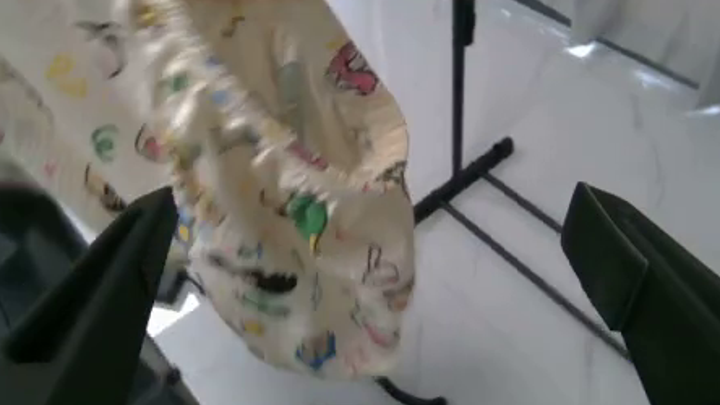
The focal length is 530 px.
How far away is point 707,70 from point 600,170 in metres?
0.37

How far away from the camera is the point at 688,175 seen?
52.33 inches

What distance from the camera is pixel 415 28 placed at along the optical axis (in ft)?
5.99

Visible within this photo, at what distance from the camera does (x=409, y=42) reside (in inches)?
70.28

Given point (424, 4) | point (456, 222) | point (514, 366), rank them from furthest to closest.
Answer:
point (424, 4) → point (456, 222) → point (514, 366)

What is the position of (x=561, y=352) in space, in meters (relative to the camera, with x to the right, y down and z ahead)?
(0.424, 0.318, 1.116)

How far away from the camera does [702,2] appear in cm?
136.4

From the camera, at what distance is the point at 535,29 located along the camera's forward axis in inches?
68.12

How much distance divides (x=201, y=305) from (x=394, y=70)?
3.135 feet

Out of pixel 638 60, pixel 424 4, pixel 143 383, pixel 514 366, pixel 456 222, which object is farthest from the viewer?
pixel 424 4

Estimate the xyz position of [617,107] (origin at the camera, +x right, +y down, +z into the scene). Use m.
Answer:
(0.711, -0.263, 1.492)

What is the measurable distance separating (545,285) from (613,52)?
822mm

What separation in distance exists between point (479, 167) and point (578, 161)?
261 mm

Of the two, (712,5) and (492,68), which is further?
(492,68)

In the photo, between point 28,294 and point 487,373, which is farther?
point 487,373

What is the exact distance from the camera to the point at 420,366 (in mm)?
1134

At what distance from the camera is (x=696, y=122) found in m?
1.42

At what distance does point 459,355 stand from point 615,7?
111.0 cm

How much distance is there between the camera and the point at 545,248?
1.26 meters

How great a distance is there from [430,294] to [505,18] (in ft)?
3.44

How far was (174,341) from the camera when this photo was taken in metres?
1.24

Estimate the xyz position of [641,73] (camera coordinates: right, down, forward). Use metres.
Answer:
(0.804, -0.369, 1.543)

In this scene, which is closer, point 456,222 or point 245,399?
point 245,399
